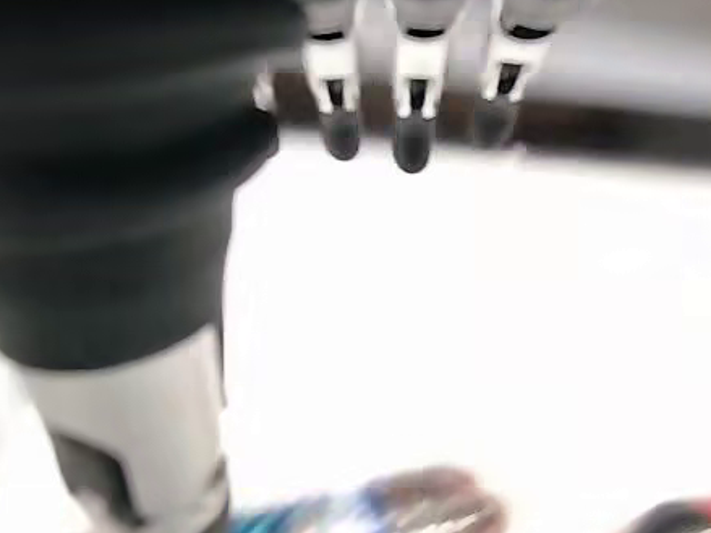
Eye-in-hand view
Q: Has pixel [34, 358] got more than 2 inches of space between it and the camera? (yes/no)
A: Yes.
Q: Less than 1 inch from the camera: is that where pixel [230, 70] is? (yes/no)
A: No.
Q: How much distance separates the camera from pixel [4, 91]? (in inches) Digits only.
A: 1.7
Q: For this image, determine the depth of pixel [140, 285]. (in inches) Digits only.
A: 2.4
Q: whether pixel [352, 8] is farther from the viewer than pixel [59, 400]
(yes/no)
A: Yes.
